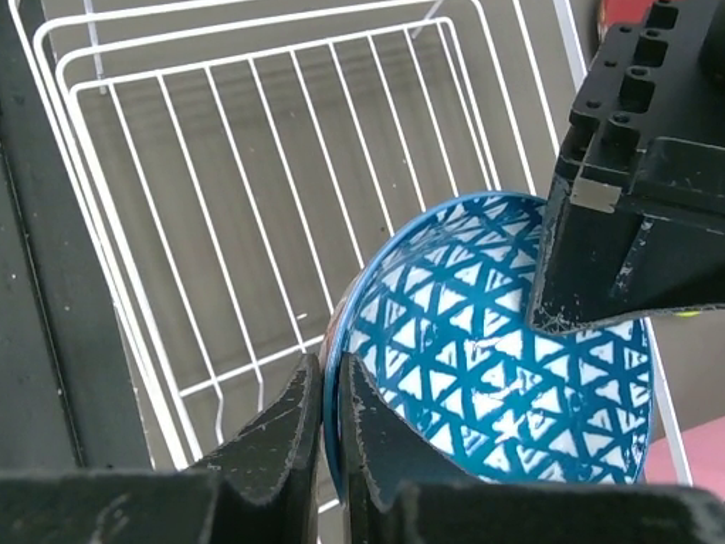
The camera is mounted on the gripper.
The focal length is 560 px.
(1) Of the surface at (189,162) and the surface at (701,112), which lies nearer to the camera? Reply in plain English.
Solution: When the surface at (189,162) and the surface at (701,112) are compared by distance to the camera, the closer is the surface at (701,112).
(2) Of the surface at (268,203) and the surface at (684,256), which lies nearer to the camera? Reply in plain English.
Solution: When the surface at (268,203) and the surface at (684,256) are compared by distance to the camera, the closer is the surface at (684,256).
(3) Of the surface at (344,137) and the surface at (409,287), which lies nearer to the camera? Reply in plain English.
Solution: When the surface at (344,137) and the surface at (409,287) are compared by distance to the camera, the closer is the surface at (409,287).
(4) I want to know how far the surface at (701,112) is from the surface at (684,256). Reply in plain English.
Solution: The actual distance between the surface at (701,112) and the surface at (684,256) is close to 4.6 cm.
